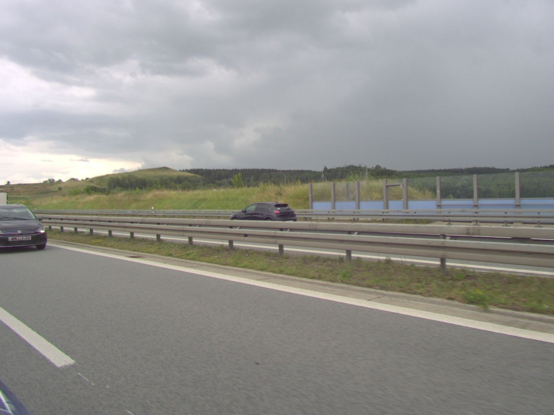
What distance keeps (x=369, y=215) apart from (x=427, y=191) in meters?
6.75

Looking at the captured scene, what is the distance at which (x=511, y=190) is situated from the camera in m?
18.4

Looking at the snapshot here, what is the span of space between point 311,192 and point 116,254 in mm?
16988

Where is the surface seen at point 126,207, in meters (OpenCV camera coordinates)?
(-21.11, -0.03, 53.08)

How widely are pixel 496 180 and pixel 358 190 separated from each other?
10535 mm

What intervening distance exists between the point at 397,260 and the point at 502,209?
44.7 feet

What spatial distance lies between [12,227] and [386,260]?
1571 cm

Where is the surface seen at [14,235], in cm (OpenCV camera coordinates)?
(-1090, 113, 1582)

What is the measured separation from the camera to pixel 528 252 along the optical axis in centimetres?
537

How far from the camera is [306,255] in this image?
990 centimetres

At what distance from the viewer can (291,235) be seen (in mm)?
8561

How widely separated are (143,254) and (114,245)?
9.78ft

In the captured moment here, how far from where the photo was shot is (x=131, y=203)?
5293cm

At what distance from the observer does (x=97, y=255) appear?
476 inches

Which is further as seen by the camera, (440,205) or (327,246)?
(440,205)

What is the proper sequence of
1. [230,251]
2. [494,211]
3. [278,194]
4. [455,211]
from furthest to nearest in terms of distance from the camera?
[278,194]
[455,211]
[494,211]
[230,251]

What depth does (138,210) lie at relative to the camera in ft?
161

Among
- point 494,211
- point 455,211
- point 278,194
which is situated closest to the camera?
point 494,211

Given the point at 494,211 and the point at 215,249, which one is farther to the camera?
the point at 494,211

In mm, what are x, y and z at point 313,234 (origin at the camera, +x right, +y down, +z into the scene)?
(897, 635, 8931)

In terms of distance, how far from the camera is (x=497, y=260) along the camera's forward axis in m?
5.61

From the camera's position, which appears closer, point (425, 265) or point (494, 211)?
point (425, 265)

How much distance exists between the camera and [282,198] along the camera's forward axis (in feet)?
108
